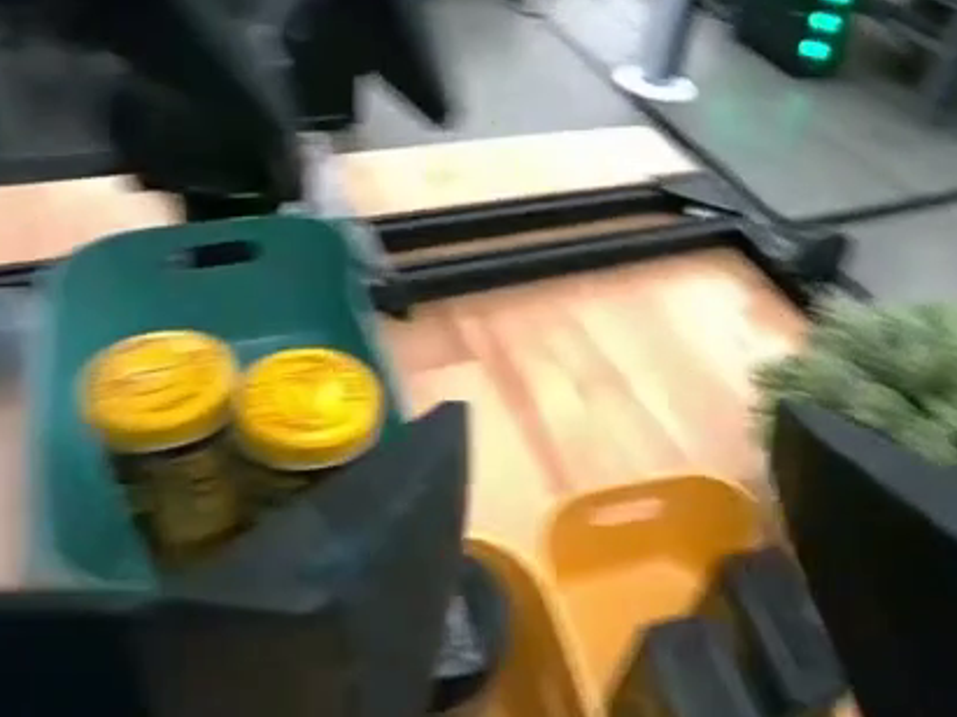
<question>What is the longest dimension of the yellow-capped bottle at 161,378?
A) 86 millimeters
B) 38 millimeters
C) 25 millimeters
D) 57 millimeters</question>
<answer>A</answer>
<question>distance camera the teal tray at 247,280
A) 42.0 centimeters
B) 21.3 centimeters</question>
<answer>A</answer>
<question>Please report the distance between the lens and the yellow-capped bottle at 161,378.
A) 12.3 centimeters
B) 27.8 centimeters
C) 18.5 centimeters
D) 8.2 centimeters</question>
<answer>B</answer>
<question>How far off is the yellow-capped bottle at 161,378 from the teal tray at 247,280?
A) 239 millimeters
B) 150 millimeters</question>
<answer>B</answer>
